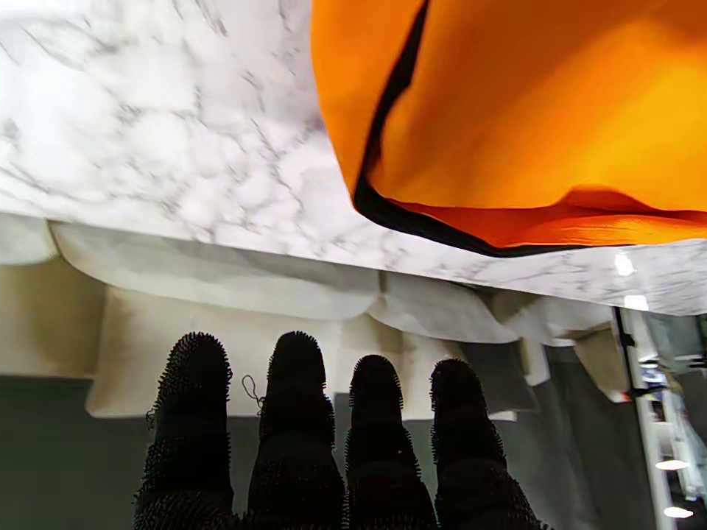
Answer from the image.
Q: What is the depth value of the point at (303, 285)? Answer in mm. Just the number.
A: 596
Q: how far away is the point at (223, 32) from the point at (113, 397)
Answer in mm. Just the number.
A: 437
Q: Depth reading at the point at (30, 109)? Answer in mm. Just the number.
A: 192
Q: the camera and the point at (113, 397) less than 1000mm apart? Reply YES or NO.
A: YES
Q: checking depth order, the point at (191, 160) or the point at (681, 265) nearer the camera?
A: point at (191, 160)
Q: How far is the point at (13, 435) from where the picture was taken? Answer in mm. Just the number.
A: 397
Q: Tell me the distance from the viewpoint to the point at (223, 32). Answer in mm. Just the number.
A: 151
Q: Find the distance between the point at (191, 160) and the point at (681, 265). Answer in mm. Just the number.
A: 522
